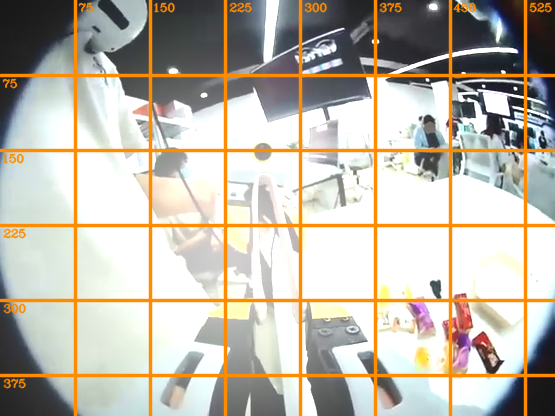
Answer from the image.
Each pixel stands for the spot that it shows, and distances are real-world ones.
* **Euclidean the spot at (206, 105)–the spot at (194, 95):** 657 millimeters.
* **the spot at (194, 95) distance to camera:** 3214 millimeters.
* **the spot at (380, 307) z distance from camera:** 263 millimeters.
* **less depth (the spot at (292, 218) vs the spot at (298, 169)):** The spot at (292, 218).
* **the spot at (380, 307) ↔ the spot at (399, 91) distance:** 5754 millimeters.
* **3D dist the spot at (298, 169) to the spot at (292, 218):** 976 millimeters.
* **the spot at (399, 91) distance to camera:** 3472 millimeters.
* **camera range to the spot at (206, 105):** 3858 millimeters.
